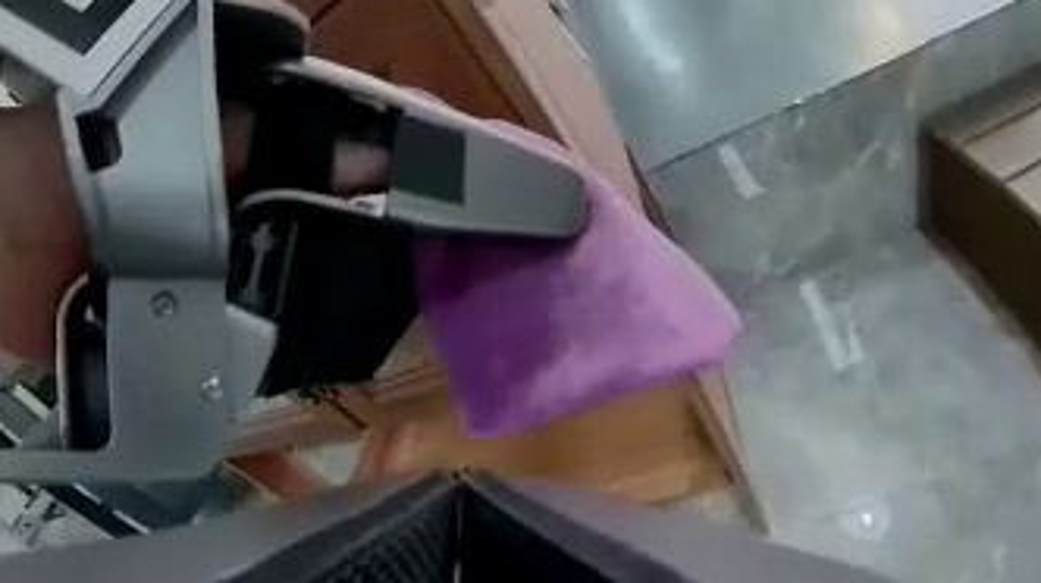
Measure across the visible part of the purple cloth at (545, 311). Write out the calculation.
True size ≈ 9.4 cm
Edge pixels: (436, 358), (682, 254)
Size in pixels = √((682 − 436)² + (358 − 254)²) = 267 px
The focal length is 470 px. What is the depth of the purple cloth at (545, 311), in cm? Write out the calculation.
Depth = focal length × true size ÷ size in pixels = 470 × 9.4 ÷ 267 = 16.5 cm
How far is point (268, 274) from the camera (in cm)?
13.3
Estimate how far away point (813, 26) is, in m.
0.663
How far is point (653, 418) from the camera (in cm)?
54.9
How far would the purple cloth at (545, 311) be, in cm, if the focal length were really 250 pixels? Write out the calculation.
Depth = focal length × true size ÷ size in pixels = 250 × 9.4 ÷ 267 = 8.8 cm
